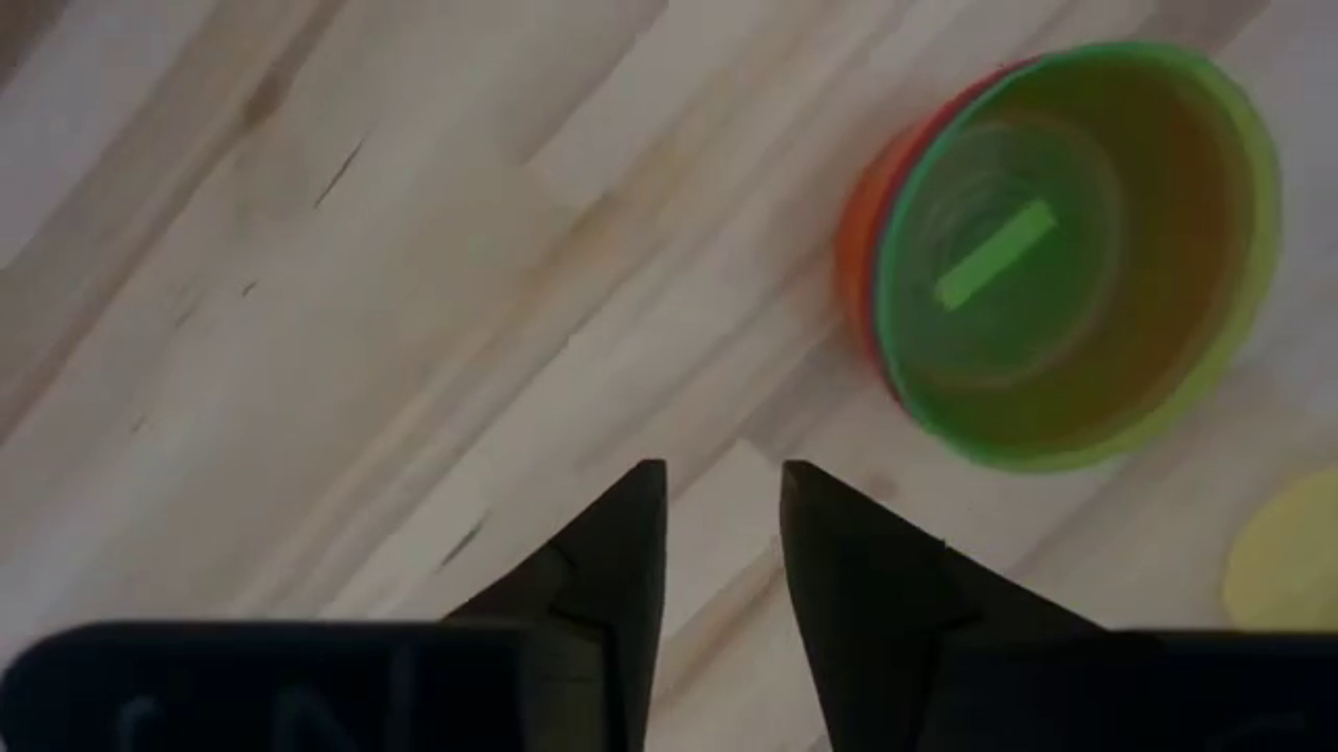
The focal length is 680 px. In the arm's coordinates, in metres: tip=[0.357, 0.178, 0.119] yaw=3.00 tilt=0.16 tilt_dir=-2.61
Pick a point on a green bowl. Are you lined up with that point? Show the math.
Green bowl: pixel (1079, 243)
Going straight down, the gripper lands at: (655, 344)
Gap right in the image ≈ 0.149 m
Gap up in the image ≈ 0.035 m
Image right, in the arm's axes = (cos(yaw), sin(yaw)) = (cos(3.00), sin(3.00)) = (-0.990, 0.141)
Image up, in the arm's axes = (-sin(yaw), cos(yaw)) = (-0.141, -0.990)
Move = gap right × image right + gap up × image up = 0.149 × (-0.990, 0.141) + 0.035 × (-0.141, -0.990) = (-0.152, -0.014) m
New position = tip + move = (0.357, 0.178) + (-0.152, -0.014) = (0.205, 0.164) m
Length of the move = √((-0.152)² + (-0.014)²) = 0.153 m
Lined up (within 0.02 m)? 0.153 ≥ 0.02, so no
